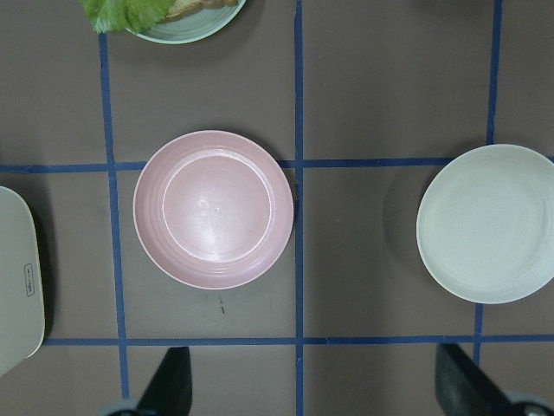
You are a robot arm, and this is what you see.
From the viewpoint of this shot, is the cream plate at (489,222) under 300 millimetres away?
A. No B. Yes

A

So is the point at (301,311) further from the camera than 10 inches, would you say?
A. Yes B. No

A

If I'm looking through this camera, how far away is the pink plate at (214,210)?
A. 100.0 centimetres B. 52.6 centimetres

B

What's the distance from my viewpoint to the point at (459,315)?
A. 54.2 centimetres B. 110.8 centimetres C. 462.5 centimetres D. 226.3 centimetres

A

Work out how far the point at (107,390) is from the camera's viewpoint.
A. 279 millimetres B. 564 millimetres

B

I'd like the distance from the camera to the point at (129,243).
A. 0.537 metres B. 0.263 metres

A

